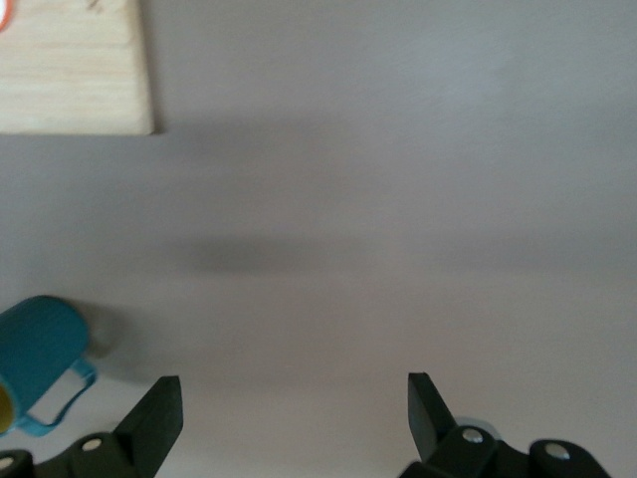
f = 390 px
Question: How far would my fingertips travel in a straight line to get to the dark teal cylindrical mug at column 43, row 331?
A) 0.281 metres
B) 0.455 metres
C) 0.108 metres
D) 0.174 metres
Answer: A

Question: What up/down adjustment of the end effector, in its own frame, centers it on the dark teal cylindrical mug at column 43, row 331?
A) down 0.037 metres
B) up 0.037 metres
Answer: A

